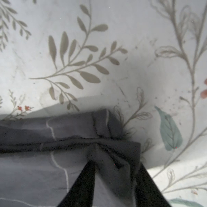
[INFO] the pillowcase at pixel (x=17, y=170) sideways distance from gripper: Left by 8.9 cm
